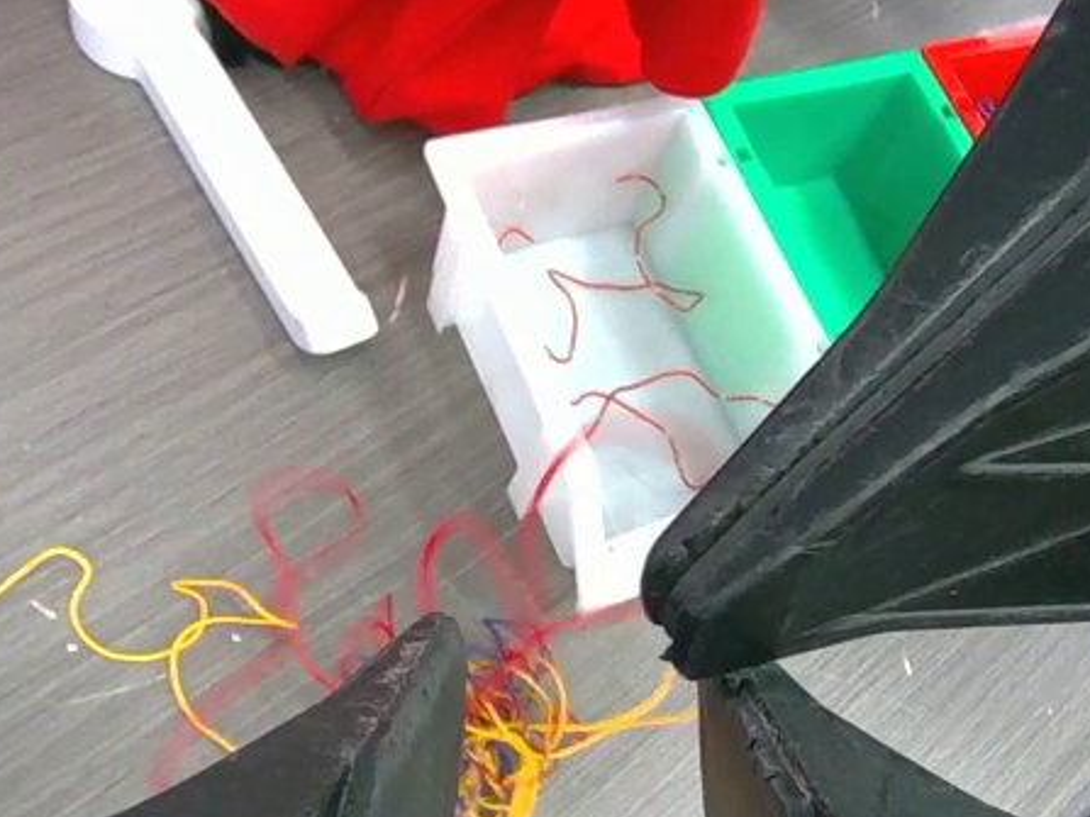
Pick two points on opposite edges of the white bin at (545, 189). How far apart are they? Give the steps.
Actual size ≈ 12.8 cm
Edge pixels: (487, 388), (783, 261)
Size in the image = sqrt((783 - 487)^2 + (388 - 261)^2) = 322 px
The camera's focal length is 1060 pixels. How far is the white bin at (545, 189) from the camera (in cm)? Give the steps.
Distance from the camera = focal length * actual size / size in the image = 1060 * 12.8 / 322 = 42.1 cm
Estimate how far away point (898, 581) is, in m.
0.125
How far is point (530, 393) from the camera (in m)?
0.371
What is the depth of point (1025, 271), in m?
0.110
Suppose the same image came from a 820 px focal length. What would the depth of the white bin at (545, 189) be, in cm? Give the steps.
Distance from the camera = focal length * actual size / size in the image = 820 * 12.8 / 322 = 32.6 cm
